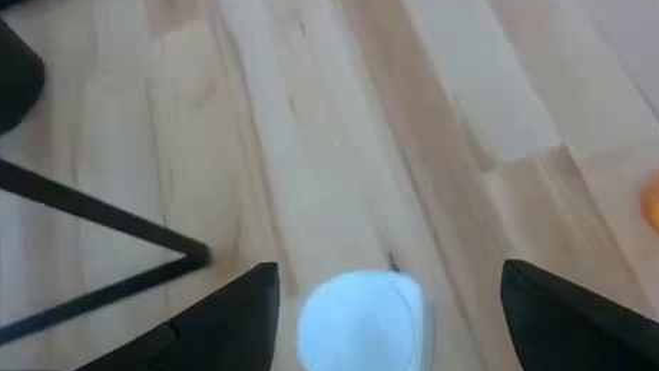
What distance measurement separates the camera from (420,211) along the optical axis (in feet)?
0.793

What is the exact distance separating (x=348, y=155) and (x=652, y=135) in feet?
0.504

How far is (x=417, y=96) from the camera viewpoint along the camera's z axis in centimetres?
26.6

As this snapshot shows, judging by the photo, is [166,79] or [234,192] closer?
[234,192]

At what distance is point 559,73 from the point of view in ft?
0.805

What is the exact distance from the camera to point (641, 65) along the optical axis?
233 millimetres

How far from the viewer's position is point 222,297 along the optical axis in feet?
0.281

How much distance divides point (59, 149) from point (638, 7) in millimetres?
378

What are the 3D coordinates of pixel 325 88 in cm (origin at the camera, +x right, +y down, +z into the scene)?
(-0.2, -5.9, 28.7)

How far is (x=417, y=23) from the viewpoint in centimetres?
28.4

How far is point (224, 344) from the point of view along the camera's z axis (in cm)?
7.3

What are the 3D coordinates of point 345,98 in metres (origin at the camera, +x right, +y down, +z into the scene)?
(0.010, -0.052, 0.280)

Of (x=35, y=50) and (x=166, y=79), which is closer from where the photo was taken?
(x=166, y=79)

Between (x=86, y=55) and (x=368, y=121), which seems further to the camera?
(x=86, y=55)

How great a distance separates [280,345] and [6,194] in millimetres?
242

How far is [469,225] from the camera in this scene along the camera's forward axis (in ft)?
0.759

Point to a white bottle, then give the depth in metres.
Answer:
(364,338), 0.142 metres

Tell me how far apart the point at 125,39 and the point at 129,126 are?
0.260 ft
